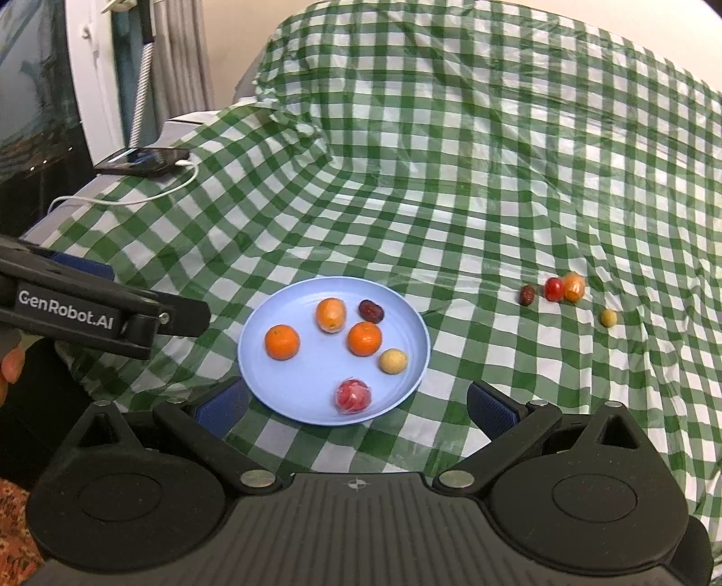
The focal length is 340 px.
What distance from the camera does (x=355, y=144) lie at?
646 millimetres

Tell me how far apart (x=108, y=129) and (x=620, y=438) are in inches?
53.77

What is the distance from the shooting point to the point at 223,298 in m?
0.409

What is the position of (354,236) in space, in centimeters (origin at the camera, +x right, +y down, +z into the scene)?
(-0.8, -10.3, 53.2)

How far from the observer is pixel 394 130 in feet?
2.023

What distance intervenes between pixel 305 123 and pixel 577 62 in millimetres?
584

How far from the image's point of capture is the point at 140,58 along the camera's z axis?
57.4 centimetres

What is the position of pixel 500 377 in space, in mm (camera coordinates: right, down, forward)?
(150, 82, 331)

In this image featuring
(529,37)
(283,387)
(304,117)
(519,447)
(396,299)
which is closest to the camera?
(519,447)

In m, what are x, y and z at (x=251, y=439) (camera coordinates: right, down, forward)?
(-0.102, 0.131, 0.288)

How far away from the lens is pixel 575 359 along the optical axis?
0.345m

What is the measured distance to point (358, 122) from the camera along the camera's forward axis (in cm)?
62.3

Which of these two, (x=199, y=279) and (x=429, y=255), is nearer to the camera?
(x=199, y=279)

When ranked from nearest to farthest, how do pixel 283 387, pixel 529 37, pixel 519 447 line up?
pixel 519 447 → pixel 283 387 → pixel 529 37

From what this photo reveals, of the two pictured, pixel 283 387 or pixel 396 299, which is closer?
pixel 283 387

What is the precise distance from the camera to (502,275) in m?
0.460

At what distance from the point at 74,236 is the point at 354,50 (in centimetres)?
62.9

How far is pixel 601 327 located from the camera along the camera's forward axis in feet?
1.245

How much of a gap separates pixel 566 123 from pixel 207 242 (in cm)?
68.0

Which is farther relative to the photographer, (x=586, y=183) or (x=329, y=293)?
(x=586, y=183)

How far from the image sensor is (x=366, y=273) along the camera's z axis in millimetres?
459

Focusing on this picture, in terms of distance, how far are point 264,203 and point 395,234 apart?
22.2 centimetres

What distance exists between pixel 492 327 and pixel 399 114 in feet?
1.542
